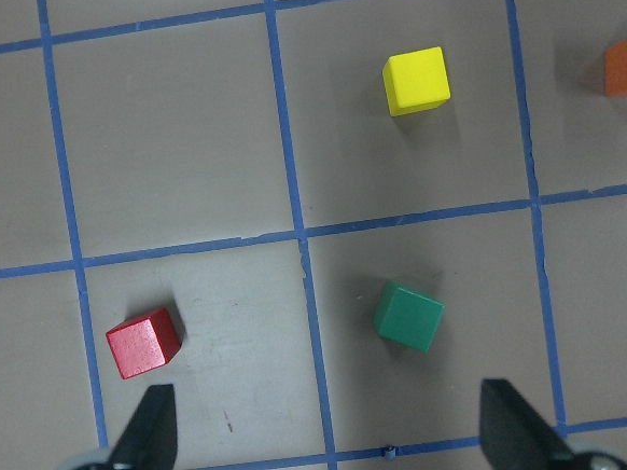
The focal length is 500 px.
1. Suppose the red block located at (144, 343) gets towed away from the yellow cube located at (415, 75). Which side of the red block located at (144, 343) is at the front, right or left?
Left
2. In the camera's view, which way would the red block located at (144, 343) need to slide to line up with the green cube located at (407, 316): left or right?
Right
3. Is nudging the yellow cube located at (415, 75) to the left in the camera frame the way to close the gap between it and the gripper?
Yes
